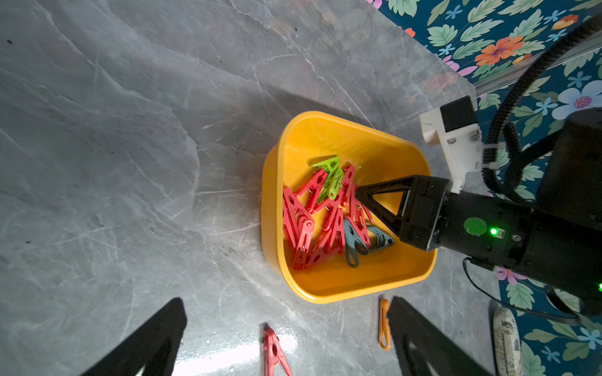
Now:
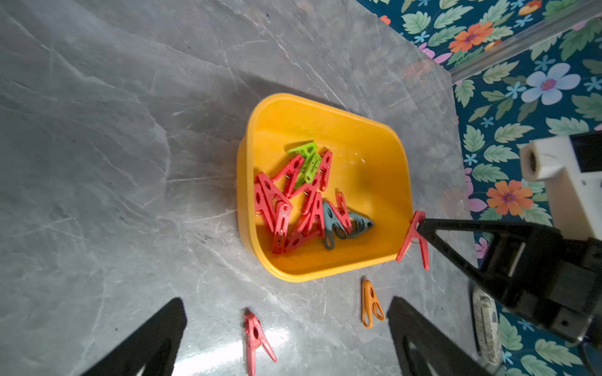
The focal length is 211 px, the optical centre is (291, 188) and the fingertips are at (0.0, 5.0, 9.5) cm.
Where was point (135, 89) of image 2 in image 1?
[170, 102]
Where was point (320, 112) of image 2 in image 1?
[347, 129]
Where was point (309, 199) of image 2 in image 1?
[331, 215]
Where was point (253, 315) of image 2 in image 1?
[272, 331]
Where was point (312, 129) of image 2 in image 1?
[337, 145]
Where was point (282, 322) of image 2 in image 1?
[299, 339]
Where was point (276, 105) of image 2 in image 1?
[306, 122]
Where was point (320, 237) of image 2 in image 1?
[341, 253]
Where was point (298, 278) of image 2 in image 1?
[319, 299]
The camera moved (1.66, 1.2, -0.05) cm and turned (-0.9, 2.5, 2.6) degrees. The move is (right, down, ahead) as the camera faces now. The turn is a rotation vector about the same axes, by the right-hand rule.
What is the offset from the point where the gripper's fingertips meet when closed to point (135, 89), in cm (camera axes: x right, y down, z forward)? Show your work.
Same point in image 1: (170, 102)
Lens distortion: small
With the camera's turn undone = (170, 102) rotated by (0.9, -2.5, -2.6) degrees = (153, 102)
Disparity in x = 153 - 135 = 18 px
Pixels from centre = 153 - 291 = -138 px
Depth = (focal length × move right - pixels from centre × move ahead) / disparity = (211 × 1.66 - (-138) × (-0.05)) / 18 = (350.26 - 6.9) / 18 = 343.36 / 18 = 19.1 cm
Right of the camera ≈ -14.2 cm
Down from the camera ≈ -8.5 cm
From the fingertips = (right, down, depth) - fingertips = (-14.2, -8.5, 19.1) - (0.0, 5.0, 9.5) = (-14.2, -13.5, 9.6) cm
Is that point where the fingertips would close? no
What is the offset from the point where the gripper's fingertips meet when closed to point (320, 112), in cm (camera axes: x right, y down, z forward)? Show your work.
Same point in image 1: (347, 129)
Lens distortion: small
With the camera's turn undone = (347, 129) rotated by (0.9, -2.5, -2.6) degrees = (335, 124)
Disparity in x = 335 - 320 = 15 px
Pixels from centre = 335 - 291 = 44 px
Depth = (focal length × move right - pixels from centre × move ahead) / disparity = (211 × 1.66 - 44 × (-0.05)) / 15 = (350.26 - (-2.2)) / 15 = 352.46 / 15 = 23.5 cm
Right of the camera ≈ 3.2 cm
Down from the camera ≈ -8.1 cm
From the fingertips = (right, down, depth) - fingertips = (3.2, -8.1, 23.5) - (0.0, 5.0, 9.5) = (3.2, -13.1, 14.0) cm
Is that point where the fingertips would close? no
